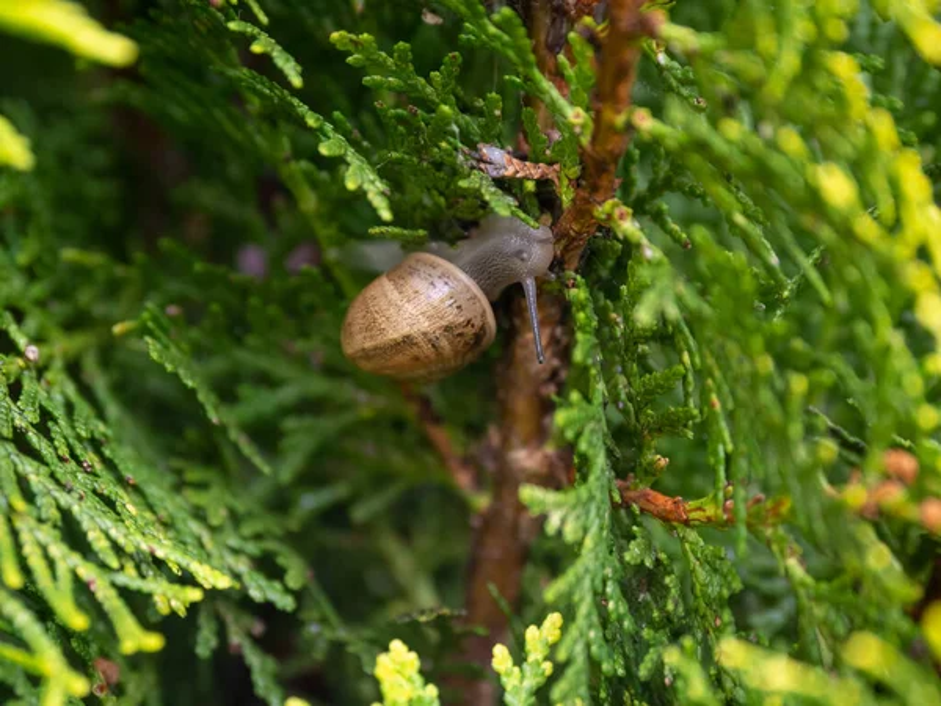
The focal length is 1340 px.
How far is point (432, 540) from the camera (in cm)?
27.5
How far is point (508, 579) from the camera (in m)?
0.234
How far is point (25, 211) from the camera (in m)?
0.243
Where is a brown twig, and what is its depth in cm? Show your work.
Position in the image: (441, 441)
Edges: (405, 385), (472, 490)
Size in the image = sqrt((472 - 405)^2 + (490 - 385)^2) = 125 px
Physical size: about 2.2 cm
Depth = focal length * physical size / size in the image = 1340 * 2.2 / 125 = 23.6 cm
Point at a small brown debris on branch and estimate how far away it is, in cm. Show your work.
Position in the image: (701, 509)
Edges: (621, 501), (784, 515)
Size in the image = sqrt((784 - 621)^2 + (515 - 501)^2) = 164 px
Physical size: about 2.3 cm
Depth = focal length * physical size / size in the image = 1340 * 2.3 / 164 = 18.8 cm
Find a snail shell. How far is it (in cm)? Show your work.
Position in the image: (419, 320)
Edges: (341, 341), (488, 303)
Size in the image = sqrt((488 - 341)^2 + (341 - 303)^2) = 152 px
Physical size: about 2.4 cm
Depth = focal length * physical size / size in the image = 1340 * 2.4 / 152 = 21.2 cm
